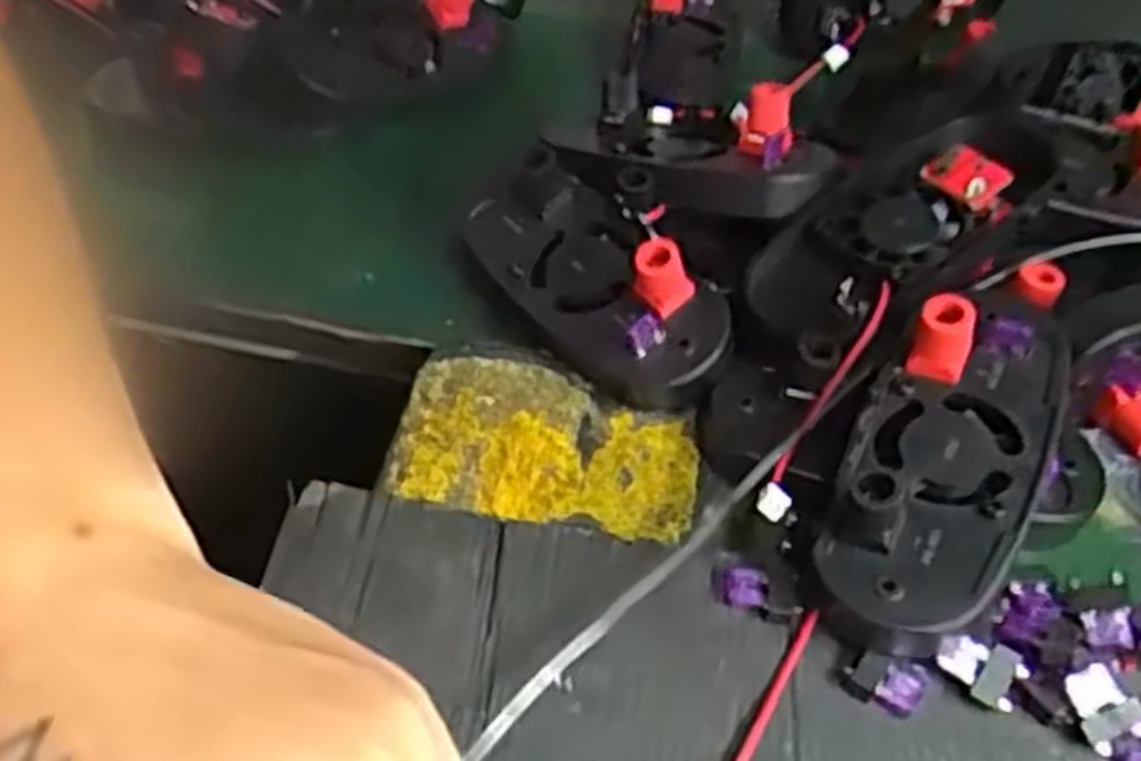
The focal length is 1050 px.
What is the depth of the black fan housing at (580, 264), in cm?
35.6
